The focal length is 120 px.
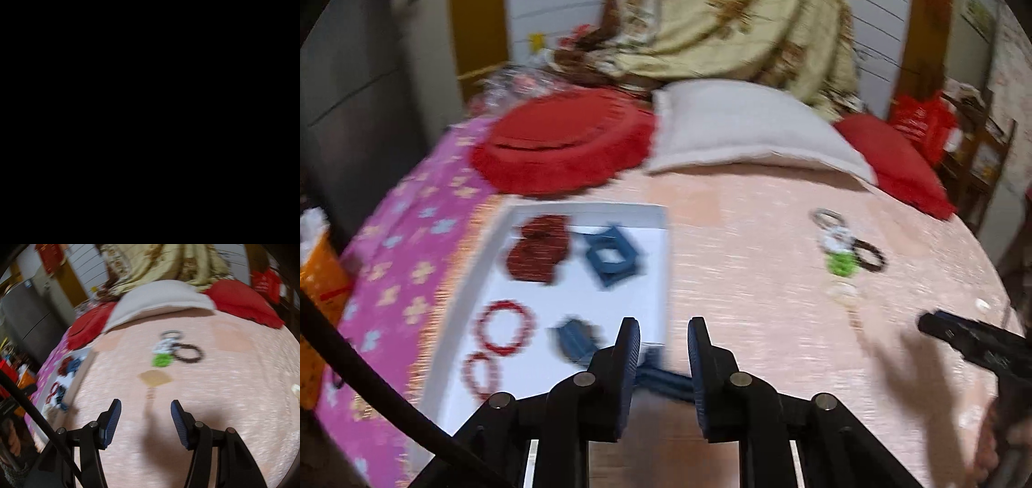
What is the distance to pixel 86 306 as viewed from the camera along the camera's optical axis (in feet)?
2.750

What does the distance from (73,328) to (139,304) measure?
375 mm

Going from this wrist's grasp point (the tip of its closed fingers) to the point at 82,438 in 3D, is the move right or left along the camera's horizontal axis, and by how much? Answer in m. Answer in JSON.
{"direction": "left", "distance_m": 0.041}

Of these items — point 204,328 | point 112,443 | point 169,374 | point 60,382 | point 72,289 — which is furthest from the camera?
point 72,289

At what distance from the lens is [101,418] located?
0.080 meters

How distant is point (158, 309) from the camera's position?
334 mm

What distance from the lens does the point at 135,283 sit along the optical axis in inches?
27.14

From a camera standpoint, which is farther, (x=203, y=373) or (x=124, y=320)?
(x=124, y=320)

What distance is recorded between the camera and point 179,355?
0.814 ft

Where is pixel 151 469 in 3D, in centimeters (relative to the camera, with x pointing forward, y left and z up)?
(12.8, -1.1, -14.7)

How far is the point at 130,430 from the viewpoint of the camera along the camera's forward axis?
18.1cm

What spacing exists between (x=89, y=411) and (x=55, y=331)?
59.89 inches

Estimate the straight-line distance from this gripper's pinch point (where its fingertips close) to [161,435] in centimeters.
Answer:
7.5

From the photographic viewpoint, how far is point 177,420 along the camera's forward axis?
0.297 ft

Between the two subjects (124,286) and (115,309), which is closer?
(115,309)

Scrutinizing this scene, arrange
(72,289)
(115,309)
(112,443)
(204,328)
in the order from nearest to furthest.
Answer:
(112,443)
(204,328)
(115,309)
(72,289)

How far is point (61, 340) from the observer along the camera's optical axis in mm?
704

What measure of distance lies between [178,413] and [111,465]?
0.163 metres

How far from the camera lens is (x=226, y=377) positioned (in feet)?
0.582

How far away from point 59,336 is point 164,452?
1.717 meters

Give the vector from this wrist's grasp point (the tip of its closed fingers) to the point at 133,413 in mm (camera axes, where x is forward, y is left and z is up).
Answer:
(70, 22, -39)

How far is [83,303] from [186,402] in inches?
45.34

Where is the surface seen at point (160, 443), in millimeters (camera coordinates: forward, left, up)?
(153, -24, -109)

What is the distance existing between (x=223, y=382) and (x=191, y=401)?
2.81 inches

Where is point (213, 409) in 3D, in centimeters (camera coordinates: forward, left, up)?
(15.5, -11.1, -6.0)

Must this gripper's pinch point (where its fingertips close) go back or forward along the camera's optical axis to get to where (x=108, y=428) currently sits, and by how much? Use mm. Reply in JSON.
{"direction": "back", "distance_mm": 58}

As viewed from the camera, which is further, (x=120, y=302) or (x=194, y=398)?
(x=120, y=302)
